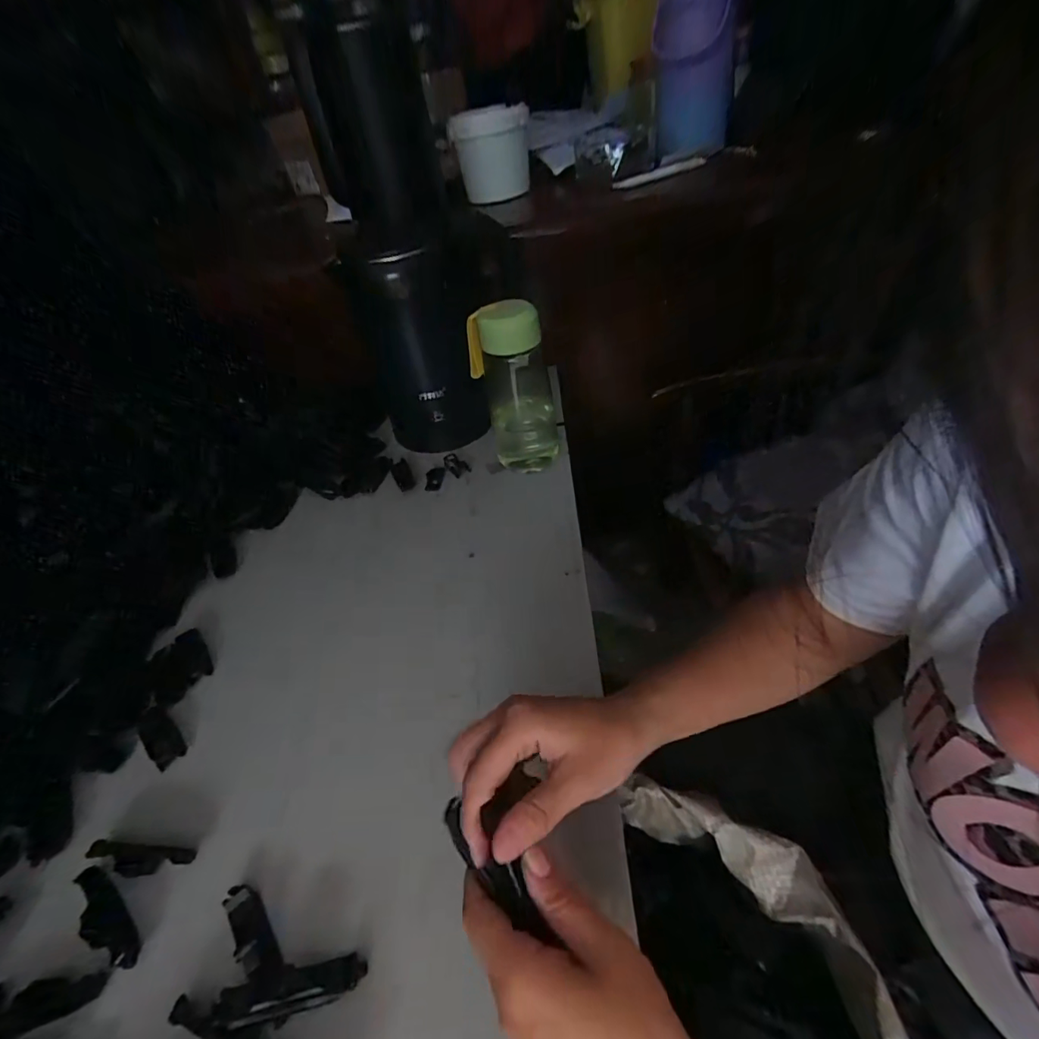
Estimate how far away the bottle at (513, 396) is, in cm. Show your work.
Edges: (497, 301), (527, 471)
Real size ≈ 20.1 cm
Size in the image = sqrt((527 - 497)^2 + (471 - 301)^2) = 173 px
Focal length ≈ 490 px
Distance = focal length * real size / size in the image = 490 * 20.1 / 173 = 56.9 cm
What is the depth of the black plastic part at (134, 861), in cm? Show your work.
Edges: (85, 853), (192, 862)
Real size ≈ 7.6 cm
Size in the image = sqrt((192 - 85)^2 + (862 - 853)^2) = 107 px
Distance = focal length * real size / size in the image = 490 * 7.6 / 107 = 34.8 cm
